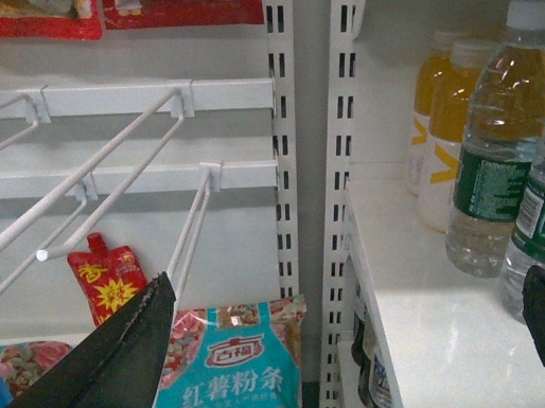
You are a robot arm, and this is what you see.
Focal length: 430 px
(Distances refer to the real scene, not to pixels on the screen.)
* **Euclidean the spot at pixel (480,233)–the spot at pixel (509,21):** 6.6 in.
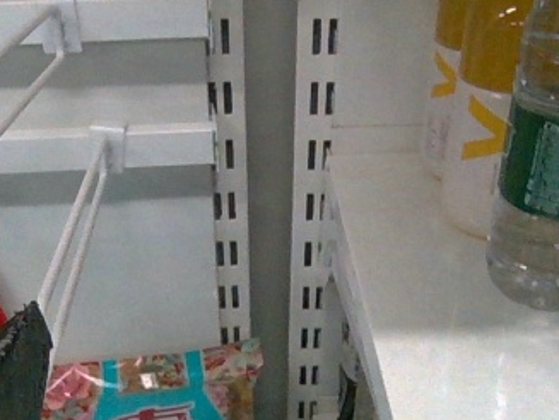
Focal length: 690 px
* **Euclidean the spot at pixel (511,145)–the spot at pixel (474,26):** 3.1 in.
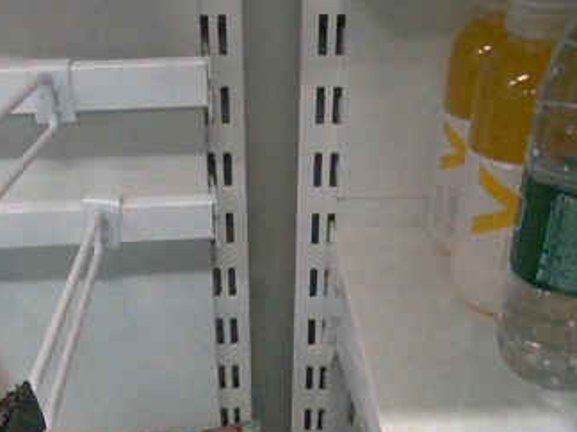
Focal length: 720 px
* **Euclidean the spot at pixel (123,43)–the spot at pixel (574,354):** 12.9 in.
